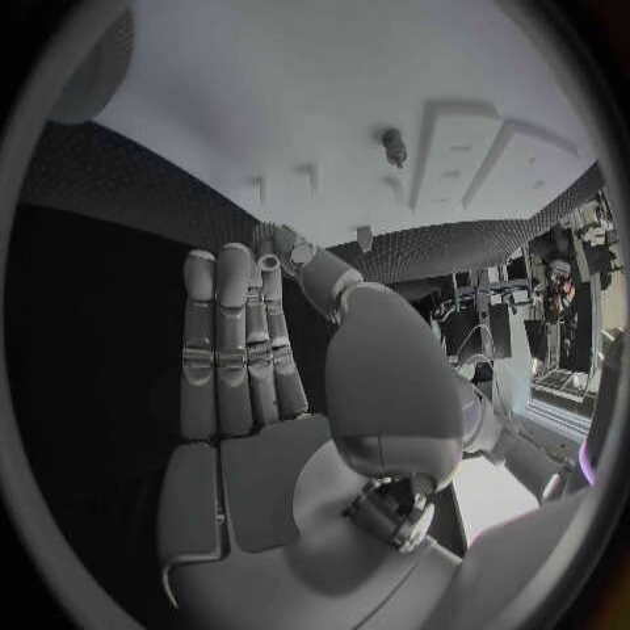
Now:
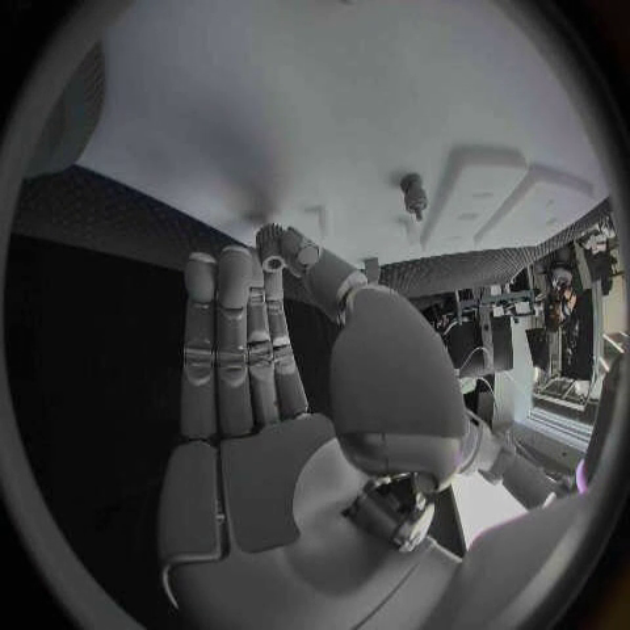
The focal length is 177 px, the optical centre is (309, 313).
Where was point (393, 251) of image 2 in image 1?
[383, 217]
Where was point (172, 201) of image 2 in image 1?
[175, 162]
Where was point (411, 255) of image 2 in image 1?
[402, 223]
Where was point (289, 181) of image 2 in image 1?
[280, 139]
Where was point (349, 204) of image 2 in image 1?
[336, 162]
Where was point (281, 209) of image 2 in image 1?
[274, 170]
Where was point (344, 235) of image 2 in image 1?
[334, 198]
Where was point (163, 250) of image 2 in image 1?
[163, 219]
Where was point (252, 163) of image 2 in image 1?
[247, 122]
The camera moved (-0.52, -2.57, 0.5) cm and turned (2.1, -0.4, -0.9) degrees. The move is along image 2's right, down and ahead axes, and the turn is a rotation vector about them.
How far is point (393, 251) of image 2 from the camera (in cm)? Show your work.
Match in image 1: (383, 217)
Lens distortion: too large to triangulate
Depth by eye ~ 19.2 cm
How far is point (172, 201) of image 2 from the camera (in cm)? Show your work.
Match in image 1: (175, 162)
Lens distortion: too large to triangulate
Depth by eye ~ 8.2 cm
